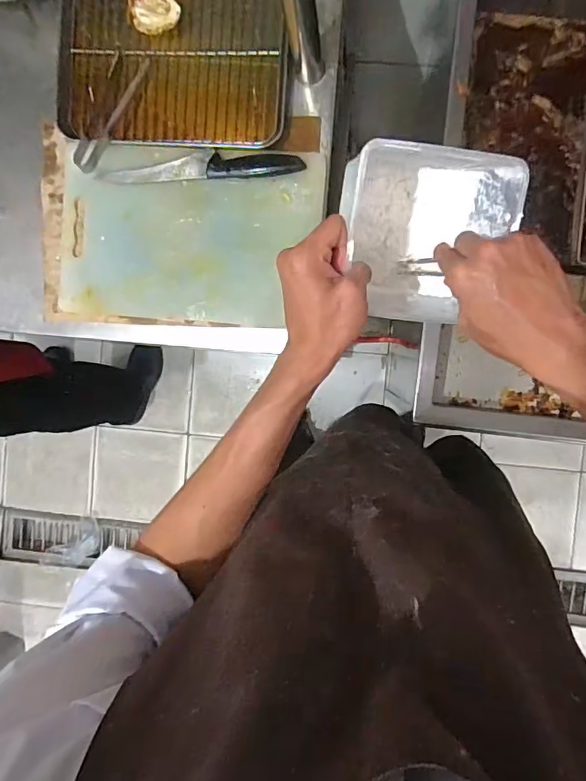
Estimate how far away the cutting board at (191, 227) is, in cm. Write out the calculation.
Edges: (61, 216), (322, 216)
True size ≈ 35.0 cm
Size in pixels = 322 - 61 = 261 px
Focal length ≈ 480 px
Distance from the camera = focal length * true size / size in pixels = 480 * 35.0 / 261 = 64.4 cm
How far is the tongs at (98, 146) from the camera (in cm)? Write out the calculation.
Edges: (146, 58), (85, 174)
True size ≈ 17.1 cm
Size in pixels = sqrt((146 - 85)^2 + (174 - 58)^2) = 131 px
Distance from the camera = focal length * true size / size in pixels = 480 * 17.1 / 131 = 62.7 cm
